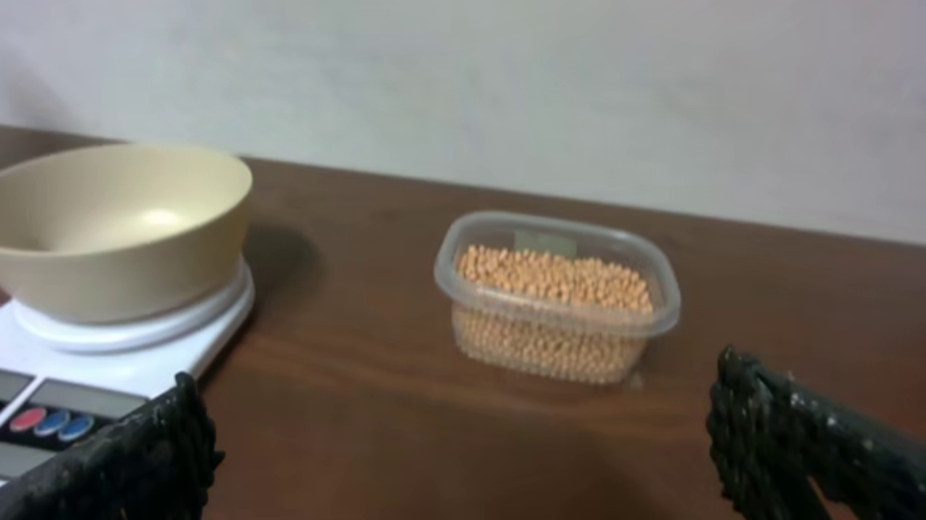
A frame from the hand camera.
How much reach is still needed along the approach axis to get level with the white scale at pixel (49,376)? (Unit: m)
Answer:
0.16 m
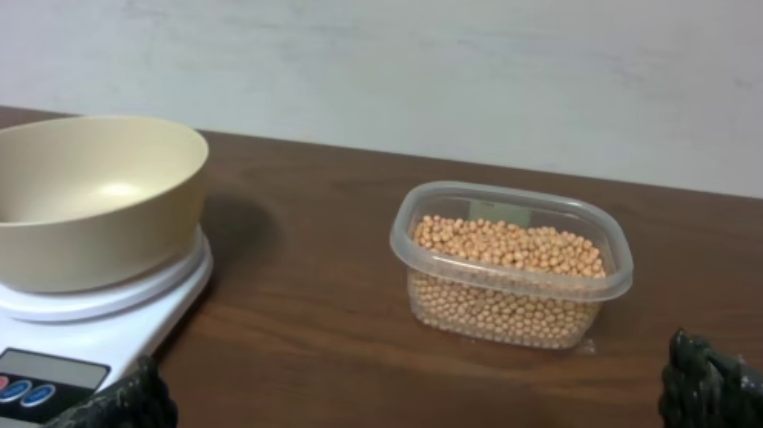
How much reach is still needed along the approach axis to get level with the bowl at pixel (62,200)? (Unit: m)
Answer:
0.28 m
